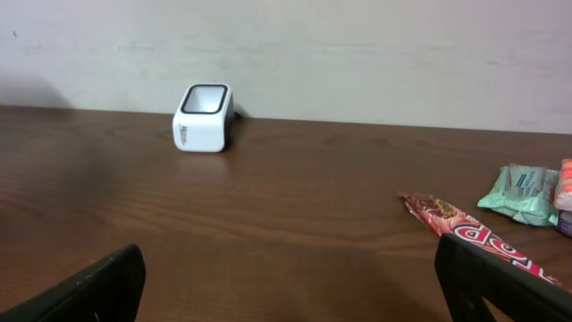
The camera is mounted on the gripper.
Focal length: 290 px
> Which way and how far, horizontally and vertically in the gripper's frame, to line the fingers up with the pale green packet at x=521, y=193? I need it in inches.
11.3 in to the right and 4.3 in down
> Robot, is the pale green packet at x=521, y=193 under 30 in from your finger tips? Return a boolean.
true
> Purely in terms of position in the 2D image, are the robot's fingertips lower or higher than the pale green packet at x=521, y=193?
lower
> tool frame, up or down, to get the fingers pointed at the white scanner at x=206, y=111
down
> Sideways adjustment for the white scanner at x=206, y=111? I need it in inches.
5.4 in to the left
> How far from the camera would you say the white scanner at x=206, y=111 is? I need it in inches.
about 19.6 in
